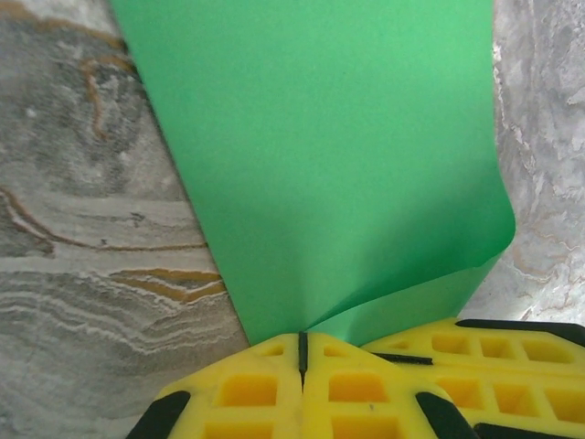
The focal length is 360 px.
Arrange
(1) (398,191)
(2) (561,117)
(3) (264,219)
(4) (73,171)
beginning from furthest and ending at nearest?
(2) (561,117) → (1) (398,191) → (3) (264,219) → (4) (73,171)

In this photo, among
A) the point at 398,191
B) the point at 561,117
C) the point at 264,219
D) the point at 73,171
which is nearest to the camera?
the point at 73,171

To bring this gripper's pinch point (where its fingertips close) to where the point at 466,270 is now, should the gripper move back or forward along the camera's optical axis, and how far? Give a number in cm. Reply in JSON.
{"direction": "forward", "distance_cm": 3.5}

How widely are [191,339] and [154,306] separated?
1.2 centimetres

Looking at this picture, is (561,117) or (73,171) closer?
(73,171)

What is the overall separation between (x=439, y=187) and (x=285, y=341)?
0.212 ft

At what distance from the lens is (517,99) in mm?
119

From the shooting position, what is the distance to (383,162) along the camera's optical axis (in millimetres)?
93

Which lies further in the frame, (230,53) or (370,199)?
(370,199)

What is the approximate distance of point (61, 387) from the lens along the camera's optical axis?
0.065m

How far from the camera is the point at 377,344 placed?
108 mm

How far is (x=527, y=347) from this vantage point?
0.100 metres

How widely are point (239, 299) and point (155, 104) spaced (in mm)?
44

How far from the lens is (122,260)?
6.5 cm

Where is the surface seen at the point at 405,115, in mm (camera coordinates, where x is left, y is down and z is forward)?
(-28, -27, 93)

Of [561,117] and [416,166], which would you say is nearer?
[416,166]

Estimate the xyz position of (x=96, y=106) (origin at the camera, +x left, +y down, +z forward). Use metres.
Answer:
(0.032, -0.018, 0.056)

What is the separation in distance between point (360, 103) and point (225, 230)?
0.043 meters

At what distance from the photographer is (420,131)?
0.319ft

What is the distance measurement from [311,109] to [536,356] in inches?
3.61

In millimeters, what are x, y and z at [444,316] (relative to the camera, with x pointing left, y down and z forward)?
(-50, 33, 122)

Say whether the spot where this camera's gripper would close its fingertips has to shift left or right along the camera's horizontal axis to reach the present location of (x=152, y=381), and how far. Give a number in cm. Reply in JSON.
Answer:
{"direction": "left", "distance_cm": 3.2}

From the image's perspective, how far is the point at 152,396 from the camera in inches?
2.97

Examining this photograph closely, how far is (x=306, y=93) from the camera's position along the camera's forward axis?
0.075 m

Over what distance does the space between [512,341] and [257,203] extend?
8.3 centimetres

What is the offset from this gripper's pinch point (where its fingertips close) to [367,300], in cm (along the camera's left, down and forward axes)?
(-2.0, -1.1, 1.2)

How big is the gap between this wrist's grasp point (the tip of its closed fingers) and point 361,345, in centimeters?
2.4
